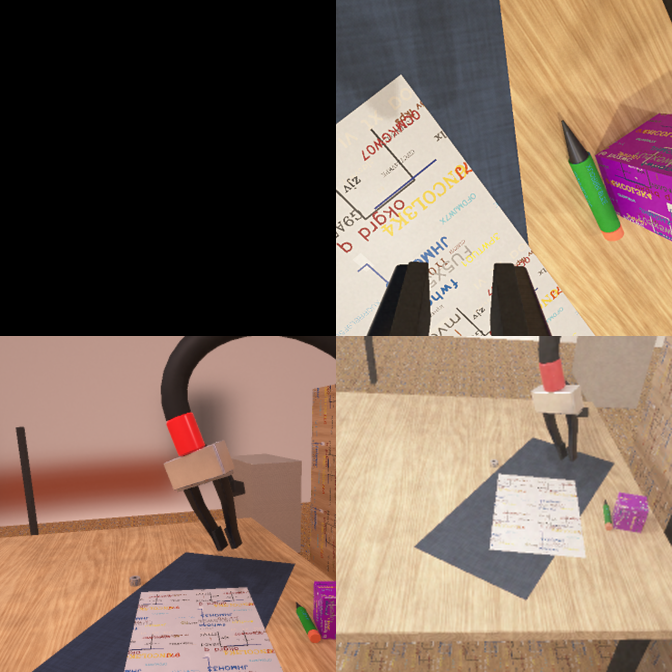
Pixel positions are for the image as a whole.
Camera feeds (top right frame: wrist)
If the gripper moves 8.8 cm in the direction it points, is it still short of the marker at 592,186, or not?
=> yes
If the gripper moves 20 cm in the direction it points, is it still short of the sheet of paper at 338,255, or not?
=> no
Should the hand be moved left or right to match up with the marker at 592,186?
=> right
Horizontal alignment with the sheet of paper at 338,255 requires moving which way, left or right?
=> left
